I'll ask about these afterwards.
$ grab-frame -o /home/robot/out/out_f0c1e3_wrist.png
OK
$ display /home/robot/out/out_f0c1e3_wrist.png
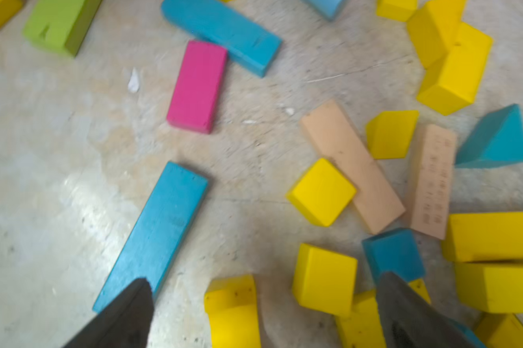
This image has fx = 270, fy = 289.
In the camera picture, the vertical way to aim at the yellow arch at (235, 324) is down.
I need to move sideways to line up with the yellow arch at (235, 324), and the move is 1.6 cm to the left.
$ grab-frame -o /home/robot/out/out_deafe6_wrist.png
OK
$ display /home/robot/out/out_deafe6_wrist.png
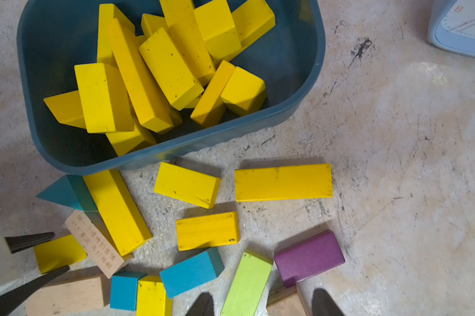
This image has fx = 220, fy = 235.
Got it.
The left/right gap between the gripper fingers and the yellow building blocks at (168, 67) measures 8.1 cm to the left.
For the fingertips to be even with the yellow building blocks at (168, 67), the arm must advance 14.8 cm.
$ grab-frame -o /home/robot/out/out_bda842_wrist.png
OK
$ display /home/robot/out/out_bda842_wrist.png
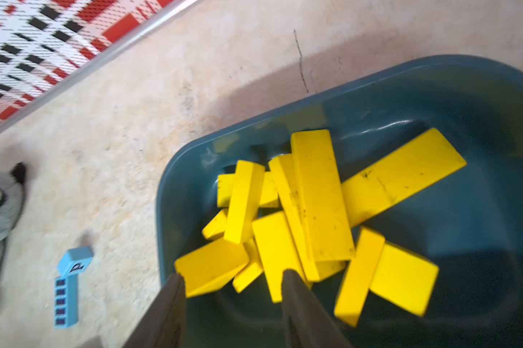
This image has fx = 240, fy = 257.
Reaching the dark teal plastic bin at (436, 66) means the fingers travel 11.2 cm to the right, 6.9 cm up and 7.7 cm forward.
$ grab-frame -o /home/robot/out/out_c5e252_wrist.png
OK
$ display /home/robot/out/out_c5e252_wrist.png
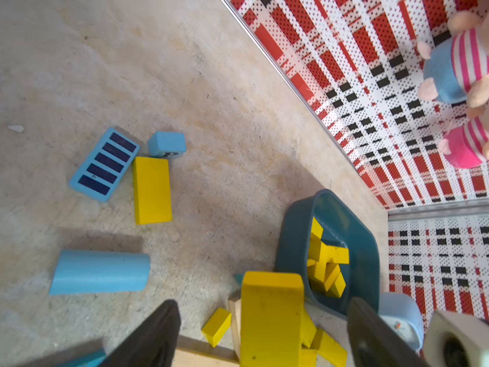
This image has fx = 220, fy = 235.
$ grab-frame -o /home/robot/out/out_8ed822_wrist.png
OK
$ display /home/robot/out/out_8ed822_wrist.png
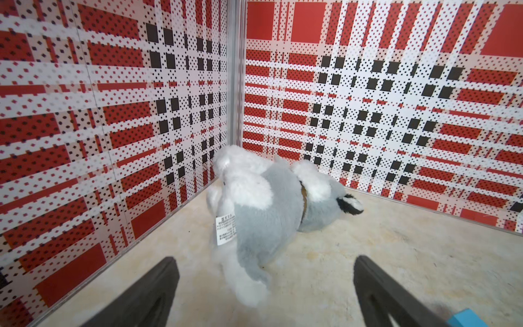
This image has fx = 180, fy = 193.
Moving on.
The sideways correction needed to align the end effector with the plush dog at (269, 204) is 0.6 cm to the right.
